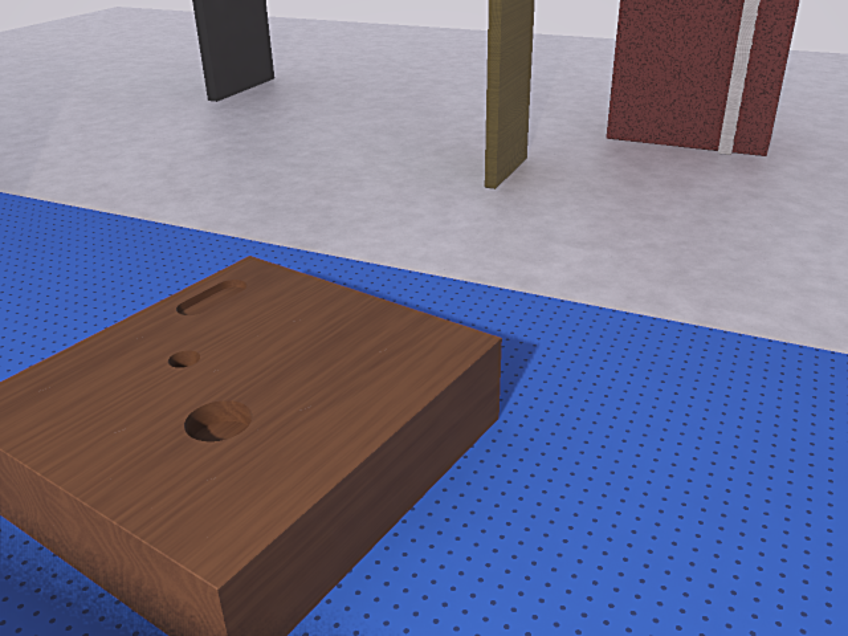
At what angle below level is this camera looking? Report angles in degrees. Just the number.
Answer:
30
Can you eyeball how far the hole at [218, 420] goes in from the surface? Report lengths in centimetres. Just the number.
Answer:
1.3
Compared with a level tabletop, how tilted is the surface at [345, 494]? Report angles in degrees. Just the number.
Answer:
90
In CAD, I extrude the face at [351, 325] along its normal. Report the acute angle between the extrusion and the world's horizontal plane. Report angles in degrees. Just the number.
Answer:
90
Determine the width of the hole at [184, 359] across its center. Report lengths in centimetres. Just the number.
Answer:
1.7
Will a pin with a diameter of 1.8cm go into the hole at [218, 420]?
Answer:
yes
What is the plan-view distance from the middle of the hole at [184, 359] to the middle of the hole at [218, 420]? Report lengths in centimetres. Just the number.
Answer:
6.4
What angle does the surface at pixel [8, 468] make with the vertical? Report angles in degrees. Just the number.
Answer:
0
